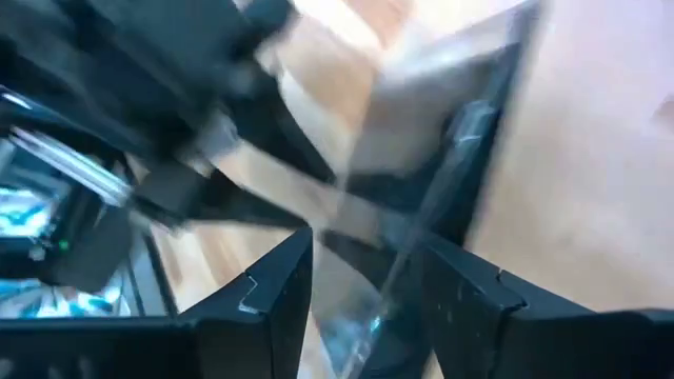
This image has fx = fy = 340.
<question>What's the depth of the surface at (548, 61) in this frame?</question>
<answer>about 0.149 meters</answer>
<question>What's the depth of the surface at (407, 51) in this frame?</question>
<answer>about 0.196 meters</answer>
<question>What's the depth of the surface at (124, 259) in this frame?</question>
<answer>about 0.138 meters</answer>
